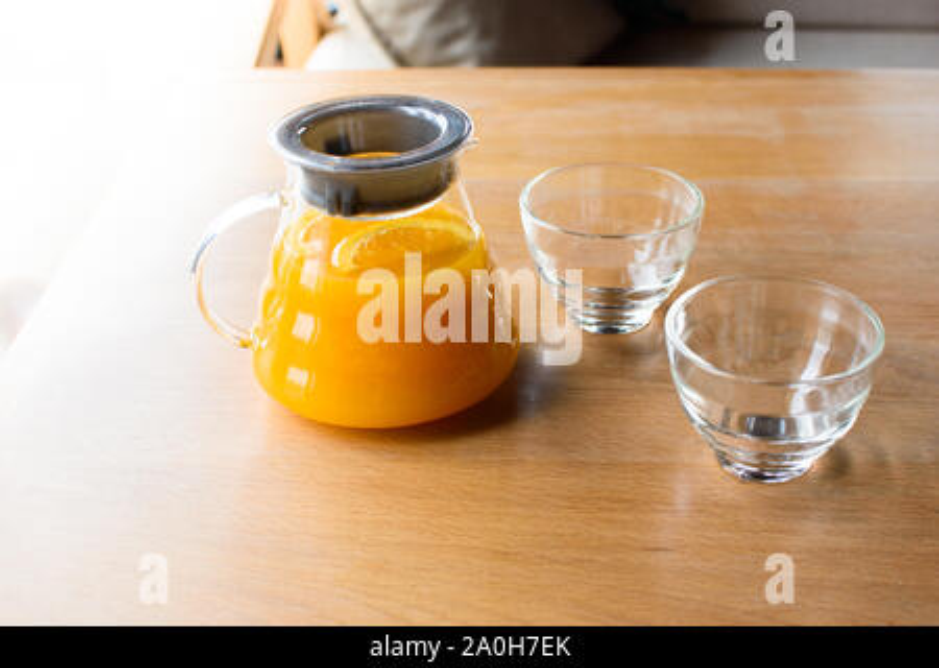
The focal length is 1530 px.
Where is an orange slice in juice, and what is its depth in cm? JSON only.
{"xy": [405, 239], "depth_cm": 67.2}
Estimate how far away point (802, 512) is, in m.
0.638
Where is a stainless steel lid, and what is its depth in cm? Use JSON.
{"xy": [374, 132], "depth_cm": 66.8}
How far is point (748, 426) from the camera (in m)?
0.630
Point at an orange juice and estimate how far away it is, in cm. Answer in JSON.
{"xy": [332, 322], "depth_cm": 65.9}
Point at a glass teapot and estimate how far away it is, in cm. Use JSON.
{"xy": [372, 268], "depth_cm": 65.7}
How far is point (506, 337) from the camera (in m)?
0.702
